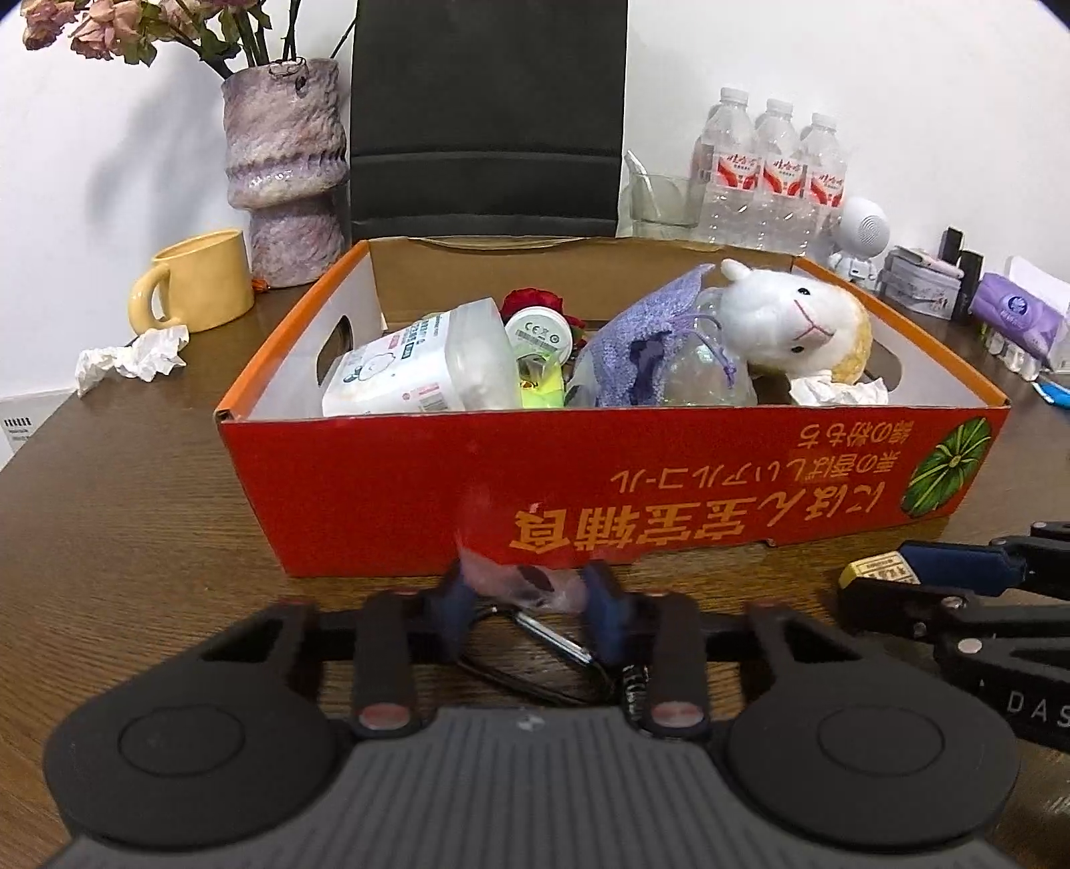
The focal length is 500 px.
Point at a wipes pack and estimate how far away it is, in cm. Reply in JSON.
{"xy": [402, 368], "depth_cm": 18.8}
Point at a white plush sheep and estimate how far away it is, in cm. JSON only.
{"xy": [796, 318], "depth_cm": 19.5}
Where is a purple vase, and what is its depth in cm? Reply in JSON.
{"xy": [288, 168], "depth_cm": 38.1}
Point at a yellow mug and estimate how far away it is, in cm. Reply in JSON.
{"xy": [194, 281], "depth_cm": 34.6}
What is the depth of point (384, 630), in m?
0.08
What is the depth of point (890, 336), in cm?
24.6
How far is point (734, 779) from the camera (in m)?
0.05
